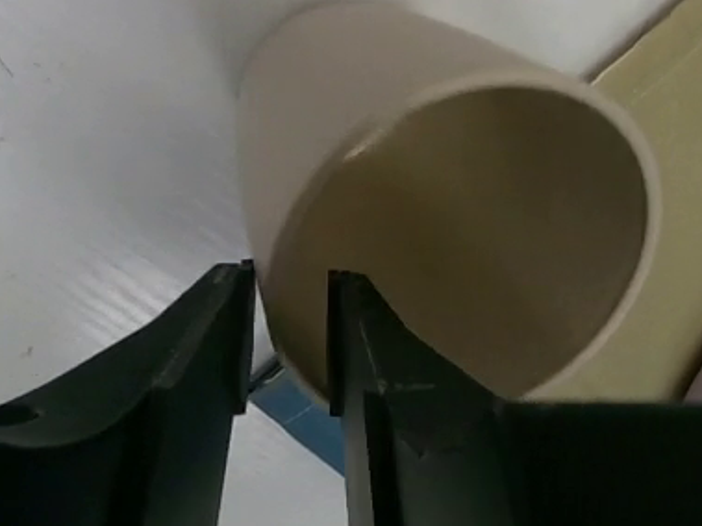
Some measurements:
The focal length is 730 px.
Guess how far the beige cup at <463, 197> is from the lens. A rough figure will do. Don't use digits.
one hundred ninety-four millimetres
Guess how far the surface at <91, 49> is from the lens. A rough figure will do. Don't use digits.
one hundred ninety millimetres
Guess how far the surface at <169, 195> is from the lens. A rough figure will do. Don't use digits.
two hundred nineteen millimetres
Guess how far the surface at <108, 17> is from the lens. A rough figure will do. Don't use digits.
one hundred eighty-seven millimetres
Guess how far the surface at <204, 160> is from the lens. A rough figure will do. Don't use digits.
two hundred seventeen millimetres
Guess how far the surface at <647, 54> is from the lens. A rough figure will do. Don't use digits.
two hundred forty-seven millimetres
